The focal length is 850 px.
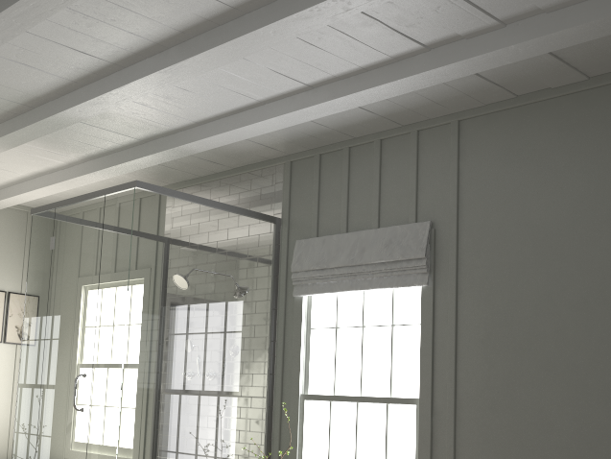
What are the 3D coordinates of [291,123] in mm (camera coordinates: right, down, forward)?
(-86, -601, 4904)

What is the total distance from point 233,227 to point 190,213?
370 millimetres

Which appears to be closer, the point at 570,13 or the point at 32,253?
the point at 570,13

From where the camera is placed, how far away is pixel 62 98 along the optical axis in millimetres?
4790

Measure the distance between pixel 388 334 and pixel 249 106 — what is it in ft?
5.13

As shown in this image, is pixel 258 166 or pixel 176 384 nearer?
pixel 176 384

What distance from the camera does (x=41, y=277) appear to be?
18.1ft

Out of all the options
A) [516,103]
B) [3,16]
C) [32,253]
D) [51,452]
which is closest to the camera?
[3,16]

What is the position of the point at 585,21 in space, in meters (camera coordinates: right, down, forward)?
(1.12, -0.83, 3.66)

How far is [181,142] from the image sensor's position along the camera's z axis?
5.36 m

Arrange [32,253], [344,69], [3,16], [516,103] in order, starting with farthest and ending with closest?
[32,253]
[516,103]
[344,69]
[3,16]

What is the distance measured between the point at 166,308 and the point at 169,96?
1.24 m

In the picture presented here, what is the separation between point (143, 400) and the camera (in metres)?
4.80

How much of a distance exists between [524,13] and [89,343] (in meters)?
2.98

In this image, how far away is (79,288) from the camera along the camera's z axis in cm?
517

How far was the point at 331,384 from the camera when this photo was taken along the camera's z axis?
17.4 feet

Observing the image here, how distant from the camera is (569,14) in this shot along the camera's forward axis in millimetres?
3711

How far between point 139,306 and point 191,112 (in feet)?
3.90

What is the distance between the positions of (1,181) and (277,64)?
3.34 meters

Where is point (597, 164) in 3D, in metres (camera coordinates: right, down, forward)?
(1.41, -0.31, 4.38)

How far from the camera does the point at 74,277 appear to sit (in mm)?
5233

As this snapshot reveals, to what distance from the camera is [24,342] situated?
553 cm

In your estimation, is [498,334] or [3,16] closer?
[3,16]
